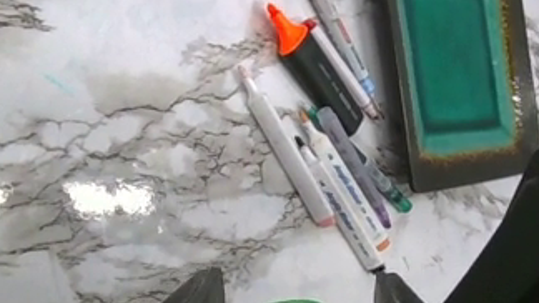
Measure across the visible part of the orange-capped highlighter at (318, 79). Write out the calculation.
Real size ≈ 9.7 cm
Edges: (269, 3), (352, 132)
Apparent size = √((352 − 269)² + (132 − 3)²) = 153 px
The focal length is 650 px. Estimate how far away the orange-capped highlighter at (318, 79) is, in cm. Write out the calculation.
Distance from the camera = focal length × real size ÷ apparent size = 650 × 9.7 ÷ 153 = 41.2 cm
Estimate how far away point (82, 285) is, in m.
0.296
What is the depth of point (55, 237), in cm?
28.8
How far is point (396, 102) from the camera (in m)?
0.482
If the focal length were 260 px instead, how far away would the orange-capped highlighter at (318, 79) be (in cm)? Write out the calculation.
Distance from the camera = focal length × real size ÷ apparent size = 260 × 9.7 ÷ 153 = 16.5 cm
